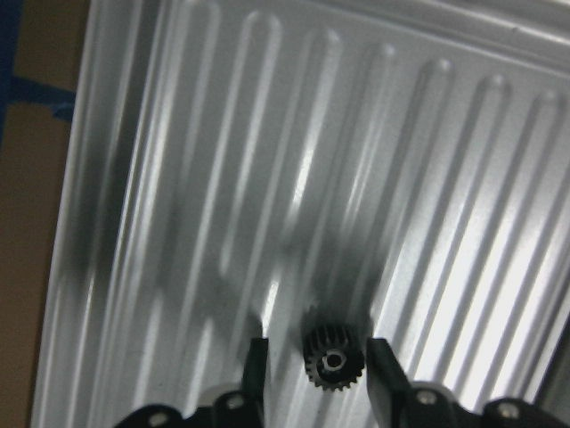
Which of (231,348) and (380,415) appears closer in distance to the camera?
(380,415)

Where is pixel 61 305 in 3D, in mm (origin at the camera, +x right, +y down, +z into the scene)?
(-82, 33, 151)

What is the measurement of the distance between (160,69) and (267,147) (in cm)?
4.3

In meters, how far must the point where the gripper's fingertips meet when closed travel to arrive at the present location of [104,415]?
0.085

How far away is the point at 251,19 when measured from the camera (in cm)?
13.4

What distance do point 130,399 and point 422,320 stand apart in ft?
0.380

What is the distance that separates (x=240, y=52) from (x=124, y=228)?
0.072 metres

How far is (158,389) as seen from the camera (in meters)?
0.159

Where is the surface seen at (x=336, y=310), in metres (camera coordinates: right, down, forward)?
(0.018, 0.036, 0.154)

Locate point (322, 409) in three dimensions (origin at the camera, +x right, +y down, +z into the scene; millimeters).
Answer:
(14, 76, 162)

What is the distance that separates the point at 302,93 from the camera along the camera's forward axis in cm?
13.9

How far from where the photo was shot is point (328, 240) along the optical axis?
149mm

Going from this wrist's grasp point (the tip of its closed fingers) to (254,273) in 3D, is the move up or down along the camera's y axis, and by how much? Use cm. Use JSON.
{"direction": "up", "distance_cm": 3.6}

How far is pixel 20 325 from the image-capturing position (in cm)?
15.4

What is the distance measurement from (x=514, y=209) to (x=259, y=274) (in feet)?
0.309

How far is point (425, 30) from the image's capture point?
0.135 m

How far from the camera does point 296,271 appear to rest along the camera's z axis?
15.1cm

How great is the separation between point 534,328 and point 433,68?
0.105 m

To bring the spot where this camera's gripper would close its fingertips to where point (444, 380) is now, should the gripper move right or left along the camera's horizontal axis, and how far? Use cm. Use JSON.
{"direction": "right", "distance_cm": 4.9}

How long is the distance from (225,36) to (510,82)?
0.316 feet

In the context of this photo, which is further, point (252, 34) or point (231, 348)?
point (231, 348)

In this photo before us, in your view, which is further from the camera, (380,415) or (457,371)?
(457,371)

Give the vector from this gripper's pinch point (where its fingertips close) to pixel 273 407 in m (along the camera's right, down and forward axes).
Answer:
(-0.017, 0.018, 0.001)

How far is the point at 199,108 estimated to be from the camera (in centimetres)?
13.9

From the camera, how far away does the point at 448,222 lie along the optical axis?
0.148 metres
